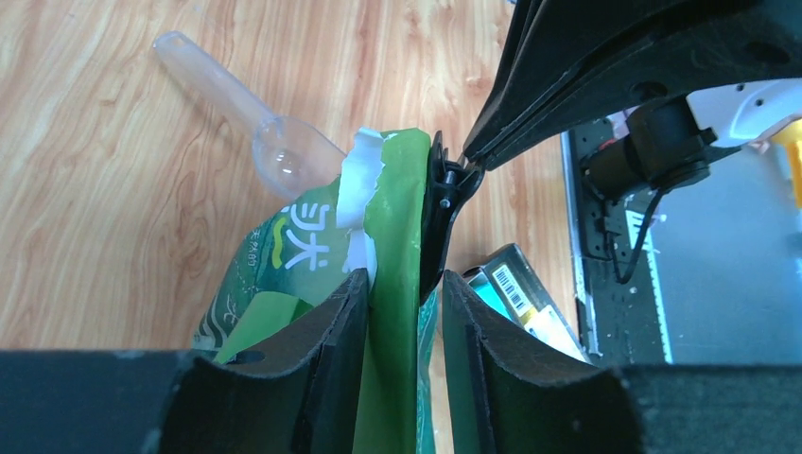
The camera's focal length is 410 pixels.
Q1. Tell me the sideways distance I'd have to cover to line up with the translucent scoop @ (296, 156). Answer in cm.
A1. left 9.0 centimeters

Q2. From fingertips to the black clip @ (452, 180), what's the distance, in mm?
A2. 44 millimeters

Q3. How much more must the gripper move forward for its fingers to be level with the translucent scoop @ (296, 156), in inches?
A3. 6.9 inches

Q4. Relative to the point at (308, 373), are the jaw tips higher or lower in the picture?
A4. higher

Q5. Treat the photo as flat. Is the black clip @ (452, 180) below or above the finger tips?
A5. above

